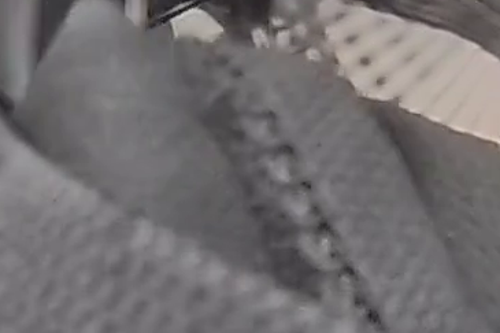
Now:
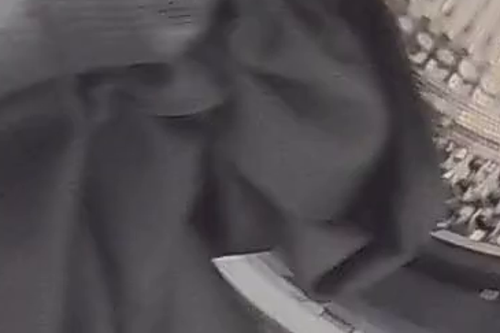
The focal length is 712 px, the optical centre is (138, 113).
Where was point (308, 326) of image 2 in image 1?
out of view
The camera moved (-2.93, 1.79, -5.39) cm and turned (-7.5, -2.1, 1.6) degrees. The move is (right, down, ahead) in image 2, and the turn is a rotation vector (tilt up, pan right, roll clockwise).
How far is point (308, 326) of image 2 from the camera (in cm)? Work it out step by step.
Match in image 1: out of view, so can't triangulate
Depth ≈ 39.3 cm
